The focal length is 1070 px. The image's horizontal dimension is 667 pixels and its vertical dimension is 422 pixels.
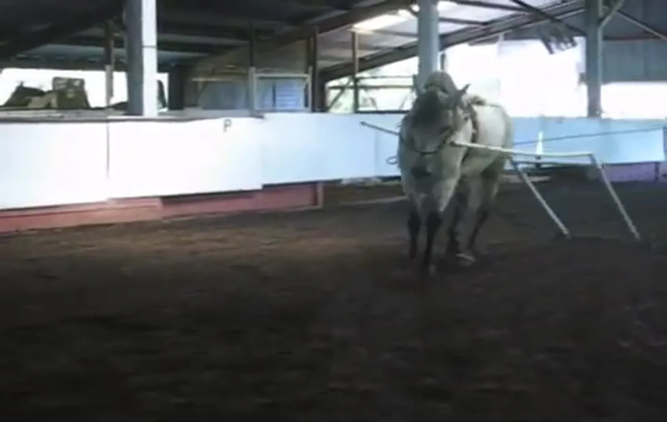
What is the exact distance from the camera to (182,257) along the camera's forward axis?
833 centimetres

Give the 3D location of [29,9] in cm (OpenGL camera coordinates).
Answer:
(-485, 322, -1700)

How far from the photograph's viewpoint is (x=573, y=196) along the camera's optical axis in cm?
1465

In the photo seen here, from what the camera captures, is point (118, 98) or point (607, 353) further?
point (118, 98)

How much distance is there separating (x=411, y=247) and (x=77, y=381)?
414 centimetres

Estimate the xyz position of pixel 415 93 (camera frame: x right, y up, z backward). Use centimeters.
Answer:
(63, 90, -814)

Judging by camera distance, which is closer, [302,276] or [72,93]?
[302,276]

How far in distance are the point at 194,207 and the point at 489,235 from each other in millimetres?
3666

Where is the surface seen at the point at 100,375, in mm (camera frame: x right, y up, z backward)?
(-942, -663, -4305)

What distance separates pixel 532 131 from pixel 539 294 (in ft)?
39.1

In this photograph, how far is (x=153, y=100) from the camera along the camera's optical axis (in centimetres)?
1188

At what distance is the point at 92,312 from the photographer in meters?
5.83

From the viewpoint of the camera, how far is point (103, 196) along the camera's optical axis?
10820 mm

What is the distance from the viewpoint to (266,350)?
481 centimetres

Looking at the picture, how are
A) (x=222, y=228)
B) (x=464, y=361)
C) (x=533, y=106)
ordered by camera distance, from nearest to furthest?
(x=464, y=361), (x=222, y=228), (x=533, y=106)

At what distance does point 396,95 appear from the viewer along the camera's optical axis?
2583 cm

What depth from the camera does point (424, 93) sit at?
7332 millimetres

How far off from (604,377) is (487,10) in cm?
1944

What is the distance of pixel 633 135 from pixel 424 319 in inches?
550

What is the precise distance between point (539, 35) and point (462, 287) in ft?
60.9

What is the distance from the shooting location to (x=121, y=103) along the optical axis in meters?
20.4

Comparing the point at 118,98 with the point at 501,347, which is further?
the point at 118,98

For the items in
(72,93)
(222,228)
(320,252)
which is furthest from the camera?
(72,93)
